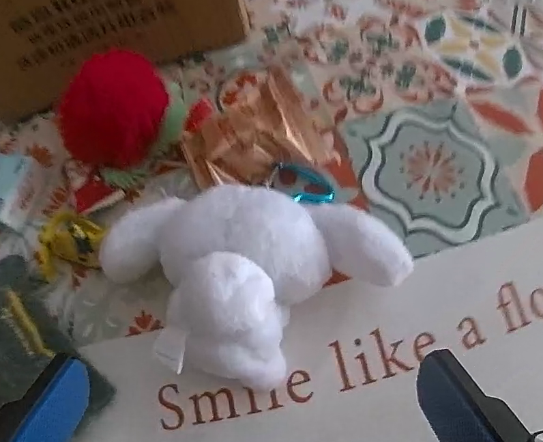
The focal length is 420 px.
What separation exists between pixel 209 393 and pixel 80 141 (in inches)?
6.55

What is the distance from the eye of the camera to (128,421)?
195 millimetres

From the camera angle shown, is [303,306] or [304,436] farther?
[303,306]

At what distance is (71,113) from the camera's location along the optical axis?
0.743 ft

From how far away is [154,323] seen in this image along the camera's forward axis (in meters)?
0.220

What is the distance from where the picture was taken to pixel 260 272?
16.6cm

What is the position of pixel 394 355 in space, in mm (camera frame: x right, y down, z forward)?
(61, 66, 194)

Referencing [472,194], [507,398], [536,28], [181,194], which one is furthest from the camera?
[536,28]

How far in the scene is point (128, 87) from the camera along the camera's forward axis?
0.228m

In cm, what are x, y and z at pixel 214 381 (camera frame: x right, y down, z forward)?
(-2.8, 8.1, 20.1)

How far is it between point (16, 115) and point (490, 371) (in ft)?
1.297

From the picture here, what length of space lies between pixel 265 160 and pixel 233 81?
9.6 cm

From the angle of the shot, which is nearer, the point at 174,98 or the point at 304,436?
the point at 304,436

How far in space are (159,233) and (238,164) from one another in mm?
61

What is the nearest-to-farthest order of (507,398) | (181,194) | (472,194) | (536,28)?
1. (507,398)
2. (472,194)
3. (181,194)
4. (536,28)

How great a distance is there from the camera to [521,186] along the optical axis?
22.4 centimetres

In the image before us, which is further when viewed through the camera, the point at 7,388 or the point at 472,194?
the point at 472,194

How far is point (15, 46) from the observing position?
0.829ft

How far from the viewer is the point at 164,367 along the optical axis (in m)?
0.208

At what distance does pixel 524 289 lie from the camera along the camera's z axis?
19.7 centimetres

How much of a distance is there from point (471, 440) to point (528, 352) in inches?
5.36

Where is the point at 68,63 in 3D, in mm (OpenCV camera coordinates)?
(-156, -124, 285)

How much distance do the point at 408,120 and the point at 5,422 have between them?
26.1cm
